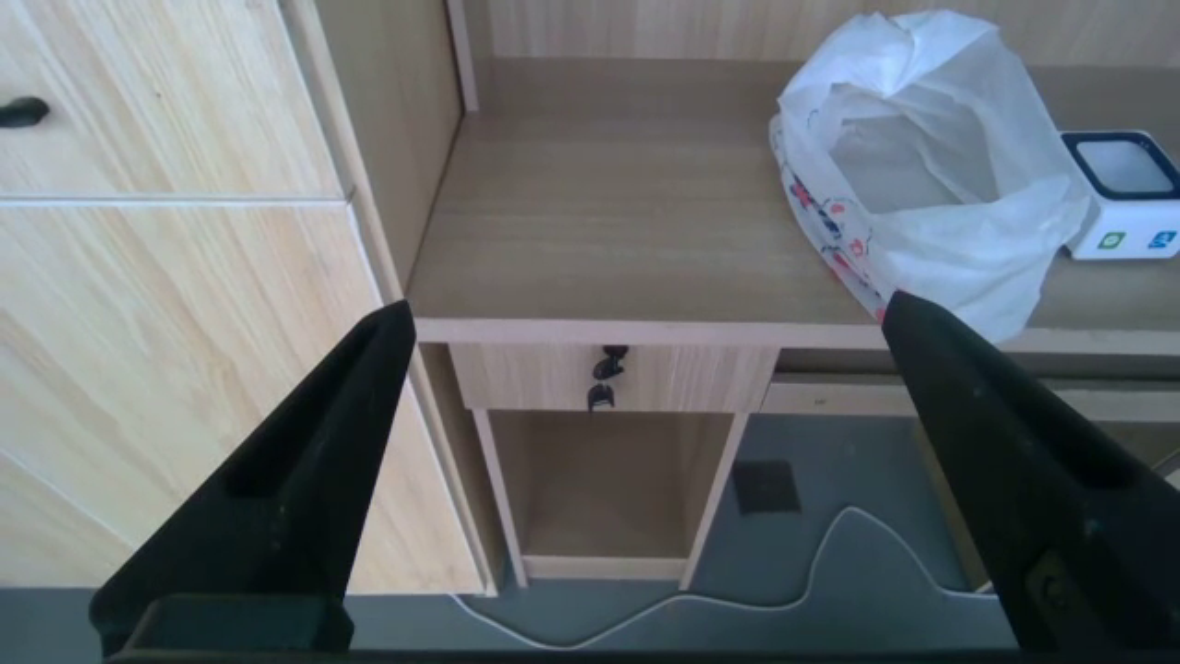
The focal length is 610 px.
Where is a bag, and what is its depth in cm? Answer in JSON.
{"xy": [932, 181], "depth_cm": 60.7}
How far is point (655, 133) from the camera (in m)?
0.662
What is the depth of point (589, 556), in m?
0.942
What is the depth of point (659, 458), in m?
1.043
